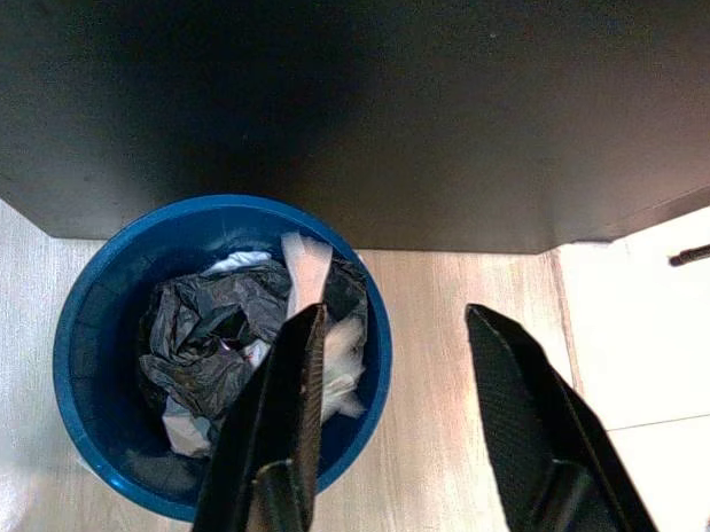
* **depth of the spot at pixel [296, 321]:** 4.0 inches
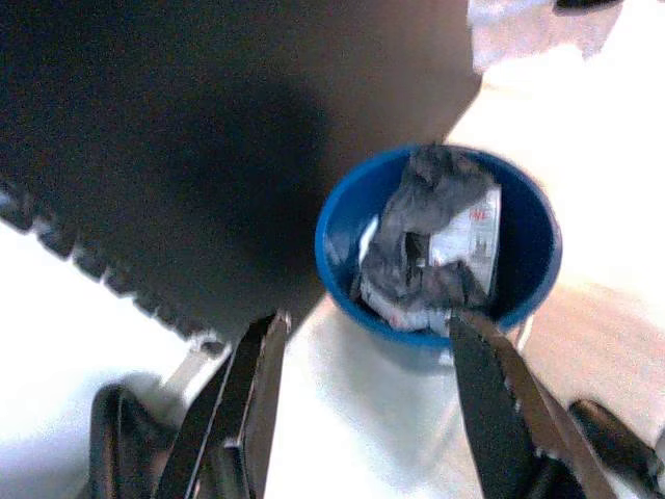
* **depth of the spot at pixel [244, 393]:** 3.0 inches
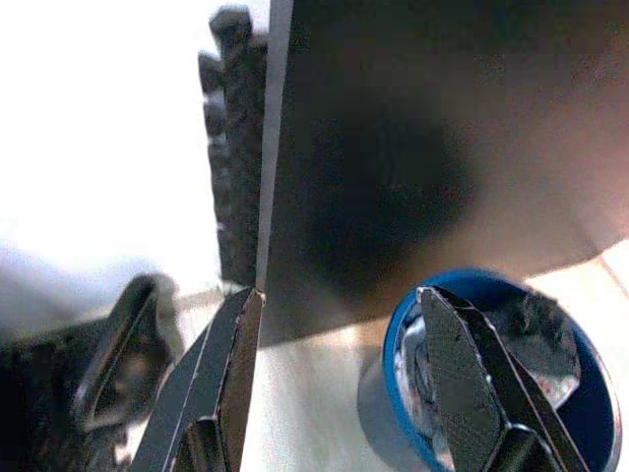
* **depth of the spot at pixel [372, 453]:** 28.1 inches
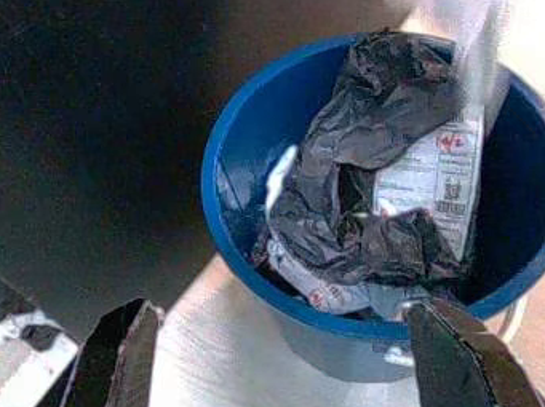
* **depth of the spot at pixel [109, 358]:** 3.4 inches
